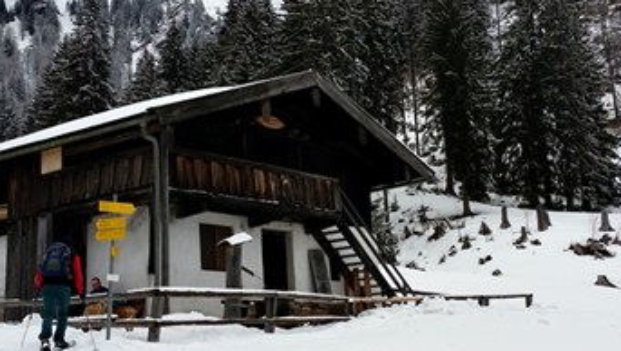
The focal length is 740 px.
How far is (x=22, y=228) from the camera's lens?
63.5ft

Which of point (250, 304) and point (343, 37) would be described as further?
point (343, 37)

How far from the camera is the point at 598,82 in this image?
4591cm

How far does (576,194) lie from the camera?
44.3m

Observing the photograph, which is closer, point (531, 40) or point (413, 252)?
point (413, 252)

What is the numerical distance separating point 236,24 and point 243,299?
32970 millimetres

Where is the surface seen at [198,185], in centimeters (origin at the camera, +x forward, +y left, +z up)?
(1728, 259, -23)

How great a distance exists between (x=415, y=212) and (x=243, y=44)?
14051 millimetres

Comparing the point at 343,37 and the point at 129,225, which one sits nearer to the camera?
the point at 129,225

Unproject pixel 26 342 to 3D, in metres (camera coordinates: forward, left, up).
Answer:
(11.89, 4.43, -2.61)

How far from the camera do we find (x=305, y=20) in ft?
123

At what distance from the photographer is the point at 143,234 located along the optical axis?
17.9 meters

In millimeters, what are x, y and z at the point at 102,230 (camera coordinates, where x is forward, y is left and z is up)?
(11860, 3265, -866)

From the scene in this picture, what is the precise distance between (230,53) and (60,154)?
82.8 ft

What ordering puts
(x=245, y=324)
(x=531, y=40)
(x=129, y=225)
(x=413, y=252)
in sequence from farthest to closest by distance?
(x=531, y=40) > (x=413, y=252) > (x=129, y=225) > (x=245, y=324)

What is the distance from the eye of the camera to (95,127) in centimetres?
1603

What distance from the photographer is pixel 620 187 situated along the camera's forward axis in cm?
4423

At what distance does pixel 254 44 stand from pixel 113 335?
33335 mm

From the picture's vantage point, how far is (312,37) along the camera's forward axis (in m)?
37.0

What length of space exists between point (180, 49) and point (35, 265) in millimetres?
36162

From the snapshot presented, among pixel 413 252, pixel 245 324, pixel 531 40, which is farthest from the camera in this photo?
pixel 531 40

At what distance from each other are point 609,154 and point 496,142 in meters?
7.33

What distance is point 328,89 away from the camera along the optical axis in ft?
66.9
